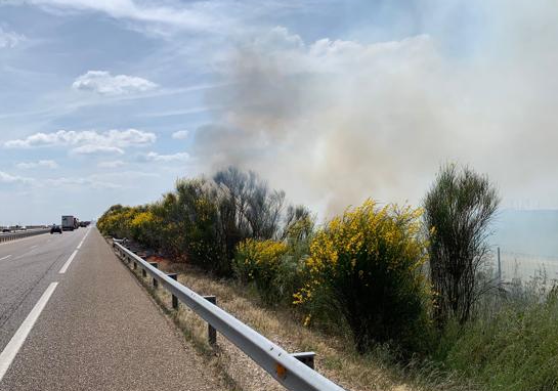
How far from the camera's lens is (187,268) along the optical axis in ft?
61.4

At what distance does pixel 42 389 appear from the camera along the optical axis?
5283 mm

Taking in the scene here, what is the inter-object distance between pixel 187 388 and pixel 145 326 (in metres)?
3.54

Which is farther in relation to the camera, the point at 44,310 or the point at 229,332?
the point at 44,310

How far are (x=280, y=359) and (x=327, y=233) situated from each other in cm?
422

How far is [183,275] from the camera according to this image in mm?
16275

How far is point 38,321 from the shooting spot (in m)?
8.97

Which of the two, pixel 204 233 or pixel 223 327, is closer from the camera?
pixel 223 327

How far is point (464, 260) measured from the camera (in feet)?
27.9

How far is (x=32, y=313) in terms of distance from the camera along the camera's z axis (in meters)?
9.77

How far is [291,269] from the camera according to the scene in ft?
37.0

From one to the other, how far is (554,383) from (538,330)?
3.01ft

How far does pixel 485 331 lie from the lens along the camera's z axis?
25.5 ft

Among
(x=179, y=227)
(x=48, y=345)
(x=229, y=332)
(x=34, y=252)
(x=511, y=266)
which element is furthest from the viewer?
(x=34, y=252)

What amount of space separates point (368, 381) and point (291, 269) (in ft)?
18.4

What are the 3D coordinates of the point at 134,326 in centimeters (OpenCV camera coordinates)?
(-225, 204, 864)

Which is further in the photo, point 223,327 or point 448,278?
point 448,278

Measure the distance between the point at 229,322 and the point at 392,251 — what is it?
268 cm

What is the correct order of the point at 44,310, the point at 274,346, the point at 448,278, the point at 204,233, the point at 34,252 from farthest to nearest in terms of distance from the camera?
1. the point at 34,252
2. the point at 204,233
3. the point at 44,310
4. the point at 448,278
5. the point at 274,346

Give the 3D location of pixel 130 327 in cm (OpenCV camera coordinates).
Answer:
(-229, 203, 855)

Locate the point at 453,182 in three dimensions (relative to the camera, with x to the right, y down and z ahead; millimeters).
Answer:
(2727, -197, 8794)

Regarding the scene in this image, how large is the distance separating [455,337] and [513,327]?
30.7 inches

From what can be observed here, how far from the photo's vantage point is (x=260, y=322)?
867cm
